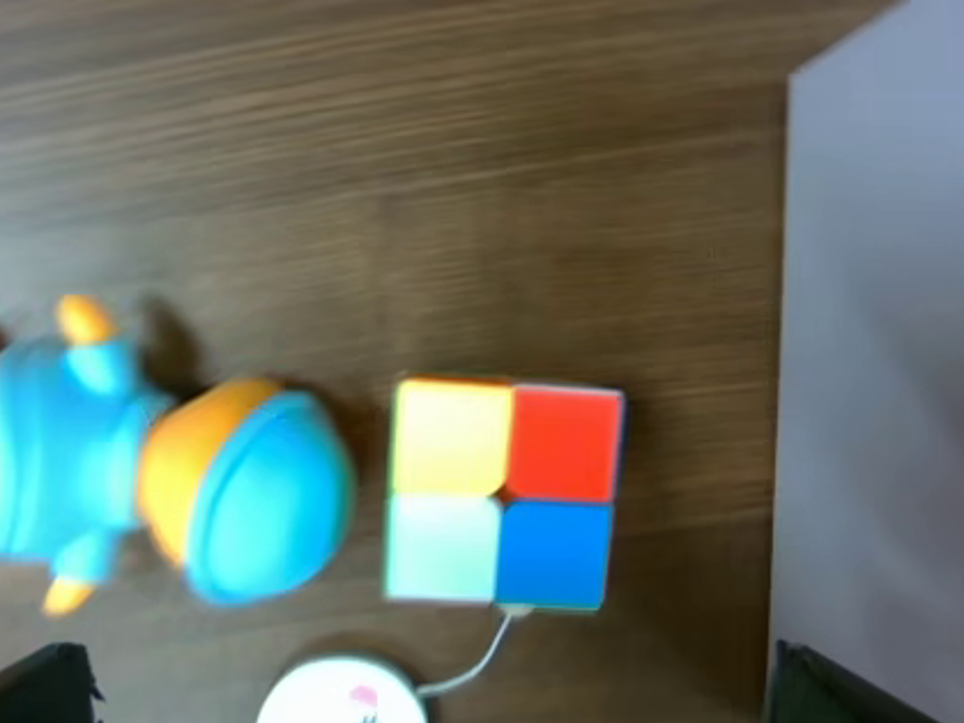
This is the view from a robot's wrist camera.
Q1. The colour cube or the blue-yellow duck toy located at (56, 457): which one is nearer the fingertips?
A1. Looks like the colour cube.

